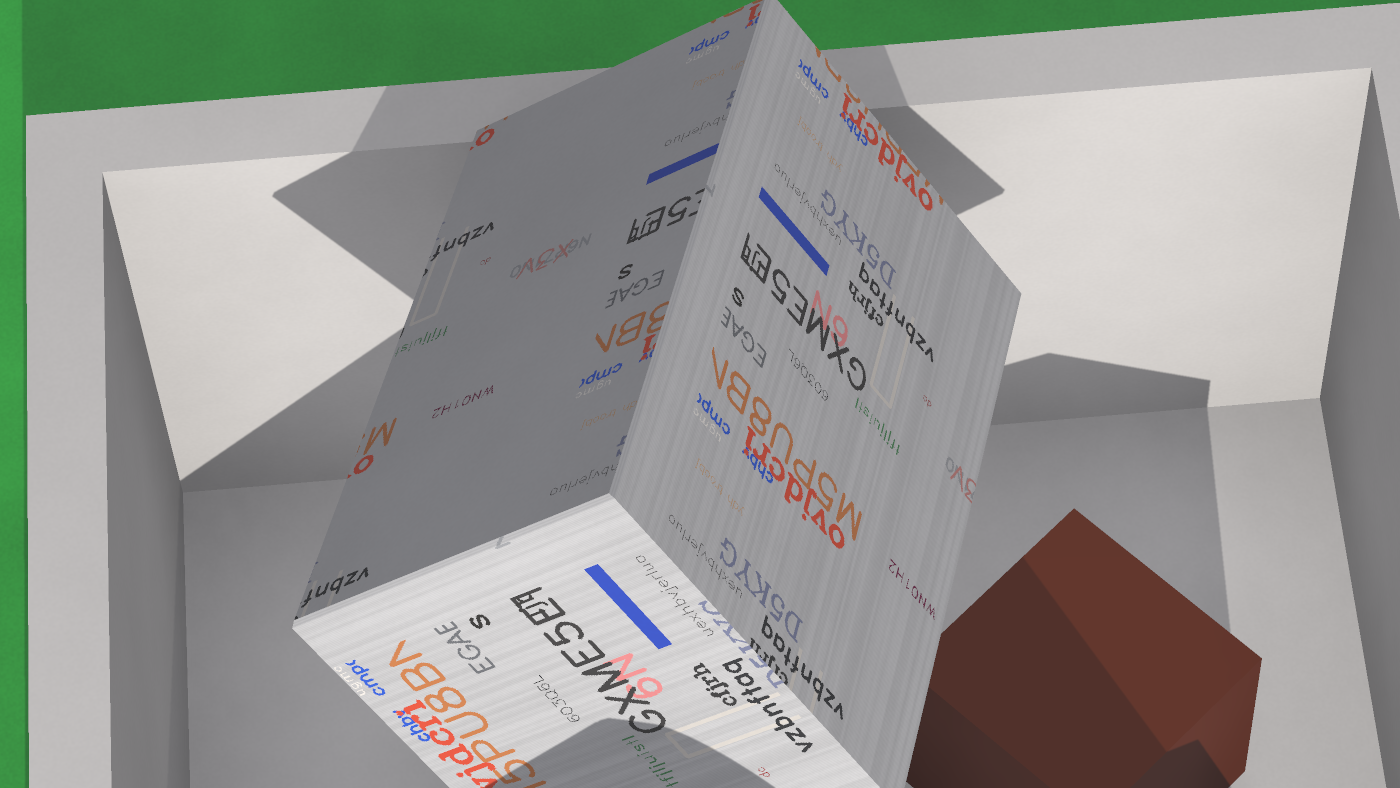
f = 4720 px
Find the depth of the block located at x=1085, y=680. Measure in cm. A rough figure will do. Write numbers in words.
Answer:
Eighty-eight centimetres
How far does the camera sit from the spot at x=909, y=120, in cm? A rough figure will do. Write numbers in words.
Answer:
Eighty-six centimetres
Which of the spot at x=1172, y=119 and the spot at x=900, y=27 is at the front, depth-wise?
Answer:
The spot at x=1172, y=119
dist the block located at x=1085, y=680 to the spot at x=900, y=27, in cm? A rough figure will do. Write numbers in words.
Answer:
Nineteen centimetres
